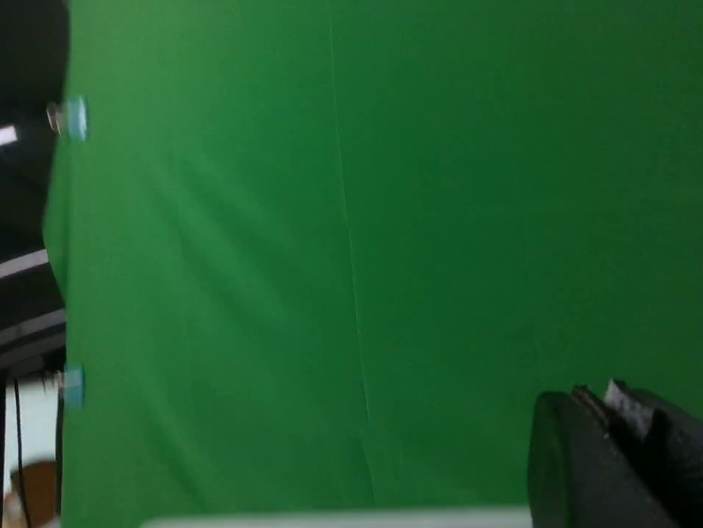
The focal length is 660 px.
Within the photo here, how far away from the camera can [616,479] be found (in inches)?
3.45

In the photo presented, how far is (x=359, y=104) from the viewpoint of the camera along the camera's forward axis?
1.581 feet

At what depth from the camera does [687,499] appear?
0.287ft

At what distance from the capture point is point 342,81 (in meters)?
0.485

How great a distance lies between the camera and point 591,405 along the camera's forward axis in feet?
0.352

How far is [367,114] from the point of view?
480 millimetres

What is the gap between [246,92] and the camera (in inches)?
20.09
